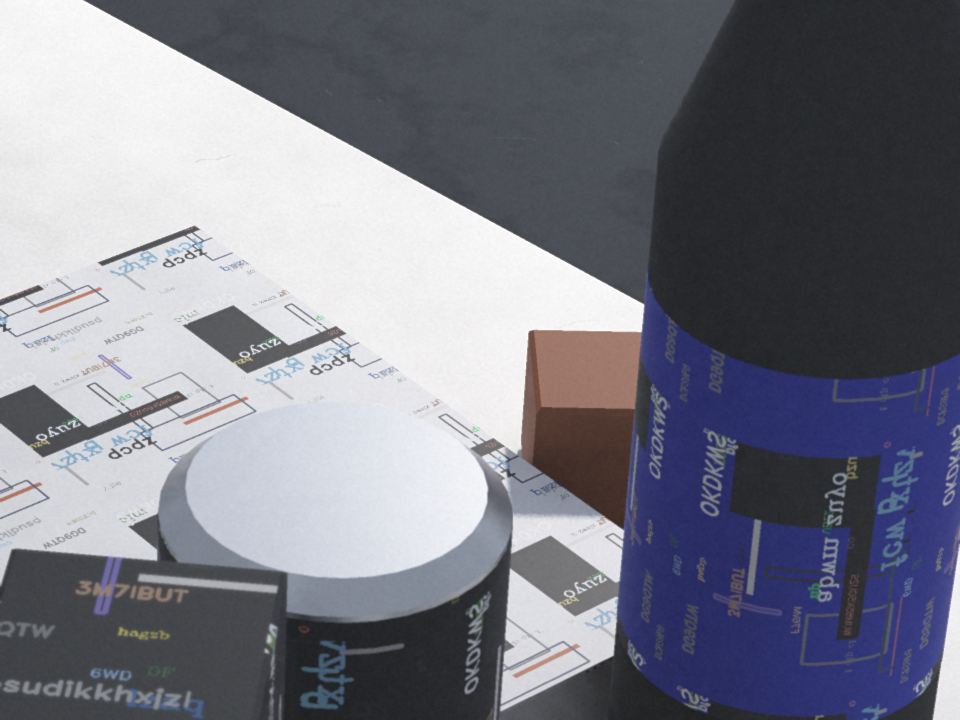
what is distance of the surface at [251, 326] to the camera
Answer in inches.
About 32.1 inches.
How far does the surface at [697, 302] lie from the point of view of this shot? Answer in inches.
About 25.2 inches.
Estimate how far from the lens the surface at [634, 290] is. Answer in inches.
About 103.1 inches.
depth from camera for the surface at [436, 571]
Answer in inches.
About 21.9 inches.
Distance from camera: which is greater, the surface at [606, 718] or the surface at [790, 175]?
The surface at [606, 718].
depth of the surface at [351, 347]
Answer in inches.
About 31.9 inches.
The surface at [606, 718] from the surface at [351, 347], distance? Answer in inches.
About 4.5 inches.
